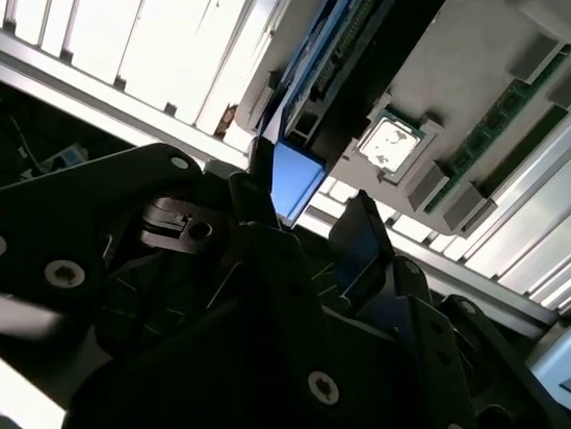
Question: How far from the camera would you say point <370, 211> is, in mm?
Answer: Seen from the camera, point <370, 211> lies at a depth of 147 mm.

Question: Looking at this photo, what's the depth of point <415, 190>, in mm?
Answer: Point <415, 190> is at a depth of 319 mm.

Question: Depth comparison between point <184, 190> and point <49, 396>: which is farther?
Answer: Between point <49, 396> and point <184, 190>, the one that lies farther from the camera is point <184, 190>.

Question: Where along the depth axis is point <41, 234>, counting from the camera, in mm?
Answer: The camera is separated from point <41, 234> by 69 mm.

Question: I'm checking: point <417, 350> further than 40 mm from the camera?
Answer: Yes

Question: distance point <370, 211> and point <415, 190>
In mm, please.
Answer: The estimated distance from point <415, 190> to point <370, 211> is 186 mm.

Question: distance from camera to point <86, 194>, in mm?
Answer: From the lens, point <86, 194> is about 82 mm away.

